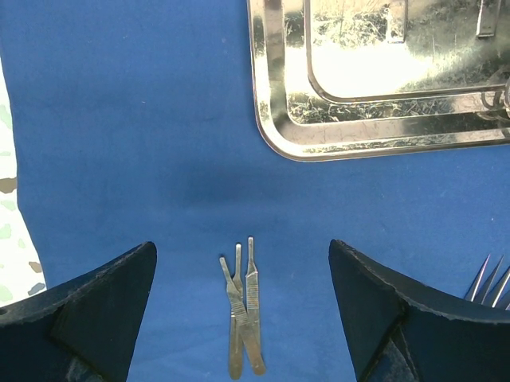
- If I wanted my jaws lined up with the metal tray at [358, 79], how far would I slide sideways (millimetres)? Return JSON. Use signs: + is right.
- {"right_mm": 72}
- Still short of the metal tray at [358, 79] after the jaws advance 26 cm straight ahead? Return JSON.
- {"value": false}
